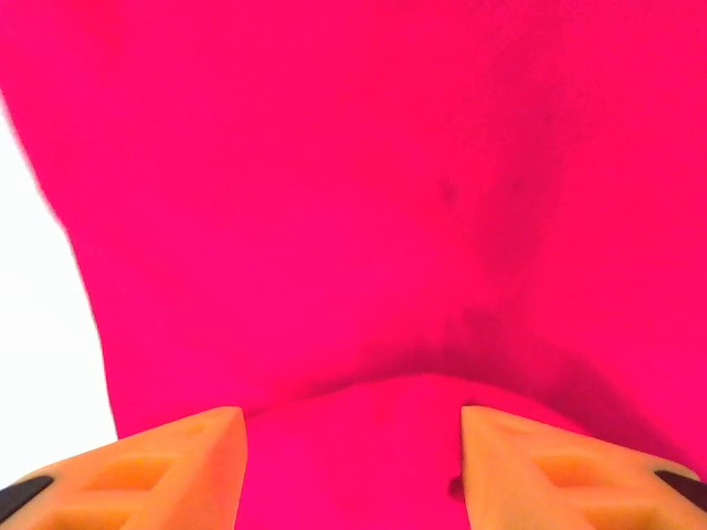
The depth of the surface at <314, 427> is 5.3 inches.
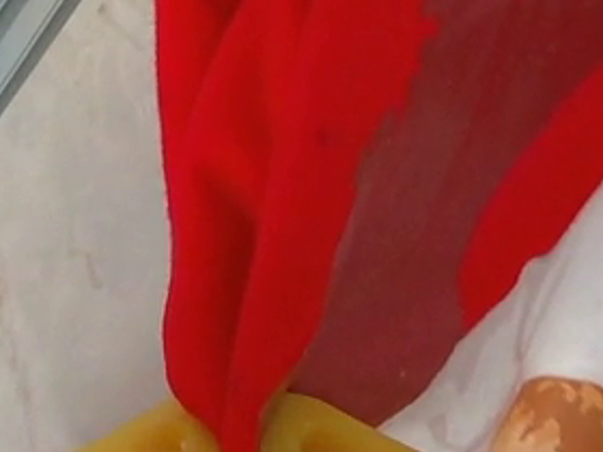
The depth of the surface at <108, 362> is 7.6 inches.
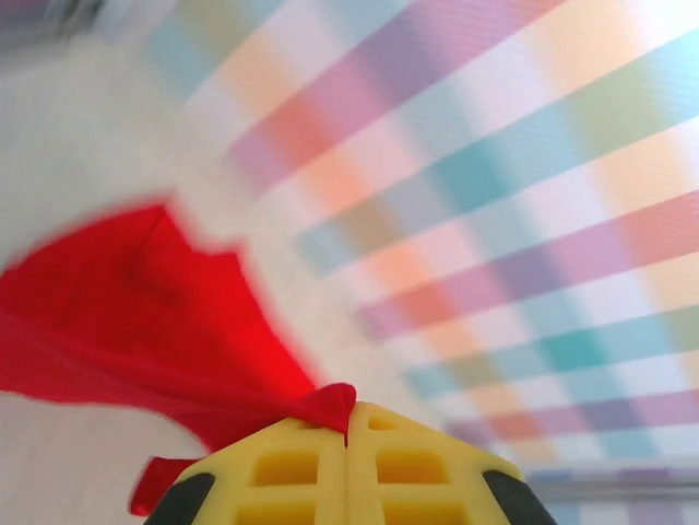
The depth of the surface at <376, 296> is 29.4 inches.
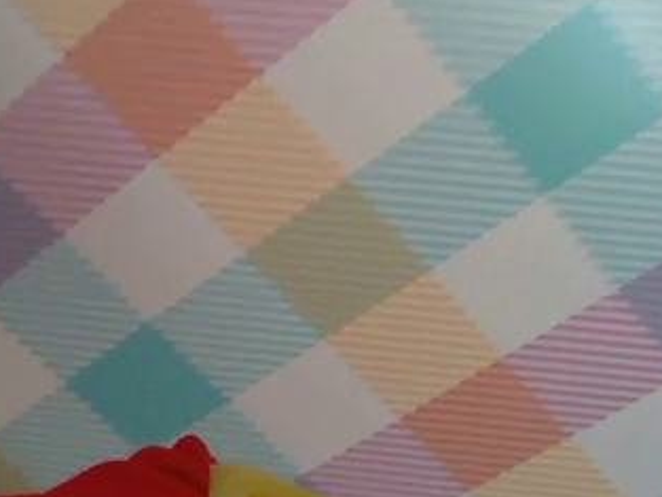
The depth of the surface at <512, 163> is 21.1 inches.
